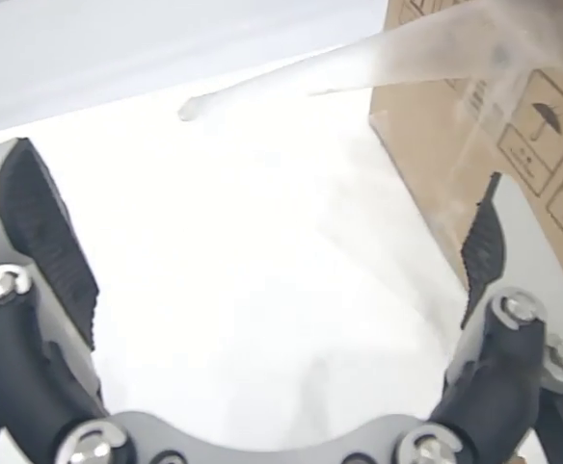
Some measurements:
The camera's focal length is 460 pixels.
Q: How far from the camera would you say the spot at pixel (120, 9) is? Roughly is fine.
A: Approximately 61 in
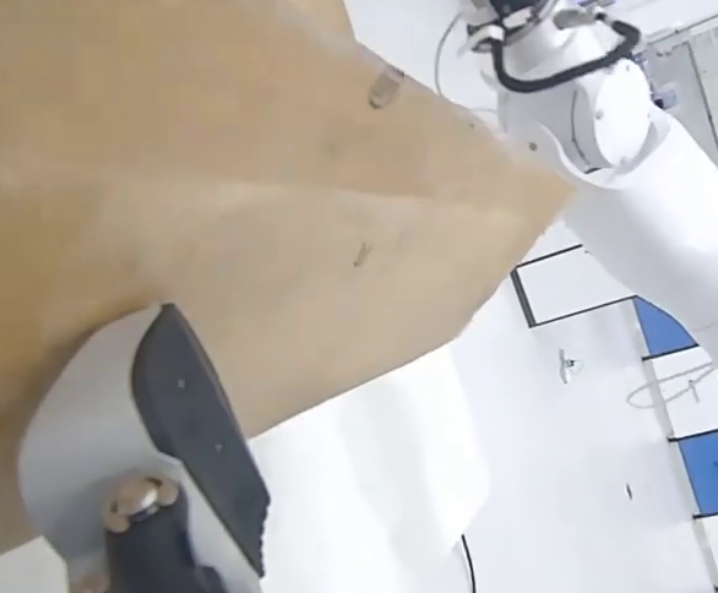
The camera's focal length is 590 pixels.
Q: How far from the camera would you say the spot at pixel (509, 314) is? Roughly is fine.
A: Approximately 116 in
